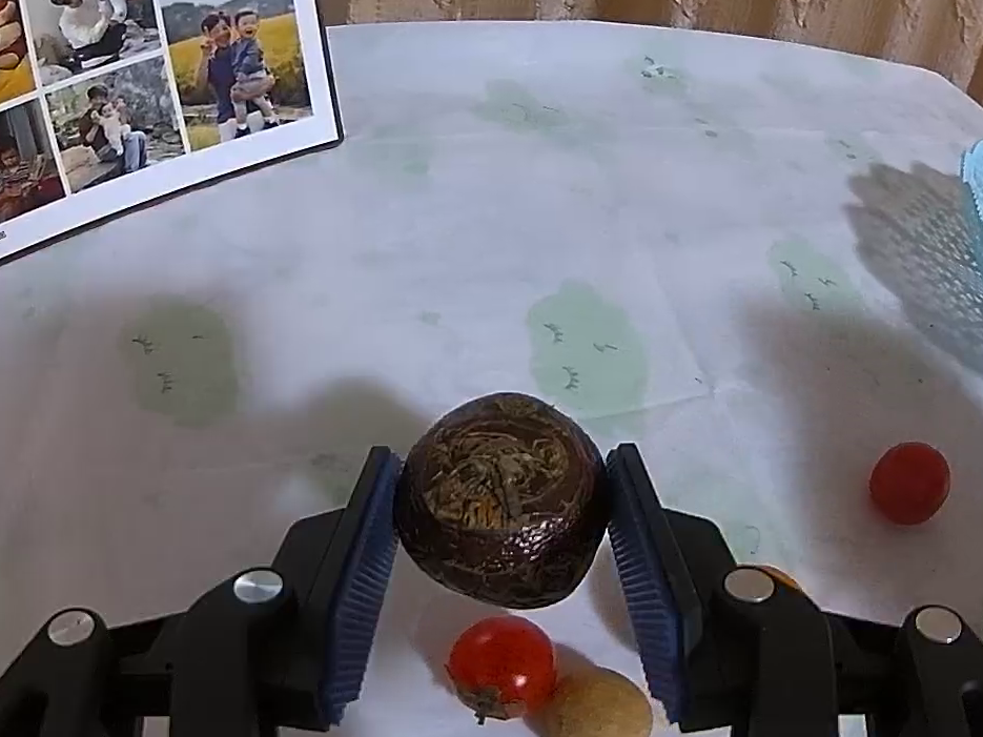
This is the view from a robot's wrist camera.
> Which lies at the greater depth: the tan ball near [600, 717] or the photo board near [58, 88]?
the photo board
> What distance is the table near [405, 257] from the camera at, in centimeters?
27.0 centimeters
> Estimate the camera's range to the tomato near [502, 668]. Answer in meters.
0.135 meters
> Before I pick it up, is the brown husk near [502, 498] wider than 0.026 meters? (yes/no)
yes
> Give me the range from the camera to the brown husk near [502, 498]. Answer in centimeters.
10.3 centimeters
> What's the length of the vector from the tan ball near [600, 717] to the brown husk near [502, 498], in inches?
2.9 inches
